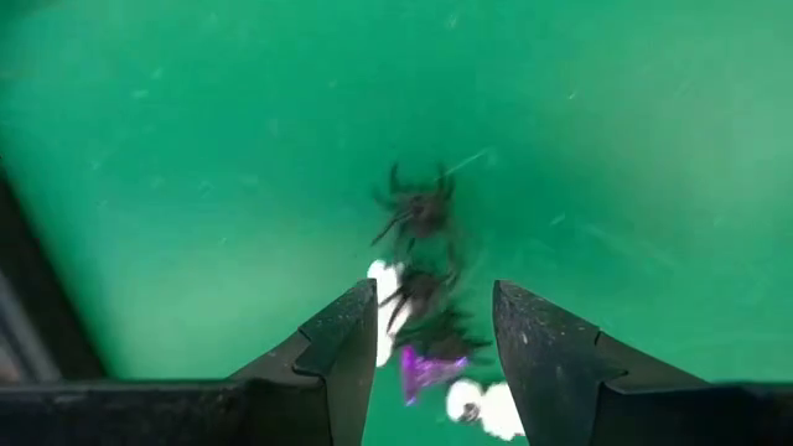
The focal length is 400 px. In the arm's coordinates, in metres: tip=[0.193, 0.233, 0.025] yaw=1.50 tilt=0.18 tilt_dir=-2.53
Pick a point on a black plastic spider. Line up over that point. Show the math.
Black plastic spider: pixel (419, 206)
Spot straight below the gripper: (439, 265)
Gap right in the picture: about -0.007 m
Gap up in the picture: about 0.021 m
Picture right, in the arm's axes = (cos(yaw), sin(yaw)) = (cos(1.50), sin(1.50)) = (0.071, 0.997)
Picture up, in the arm's axes = (-sin(yaw), cos(yaw)) = (-0.997, 0.071)
Move = gap right * picture right + gap up * picture up = -0.007 * (0.071, 0.997) + 0.021 * (-0.997, 0.071) = (-0.021, -0.005) m
Target = tip + move = (0.193, 0.233) + (-0.021, -0.005) = (0.172, 0.228) m
Distance to move = sqrt((-0.021)^2 + (-0.005)^2) = 0.022 m
Lined up to begin with (within 0.02 m)? 0.022 >= 0.02, so no
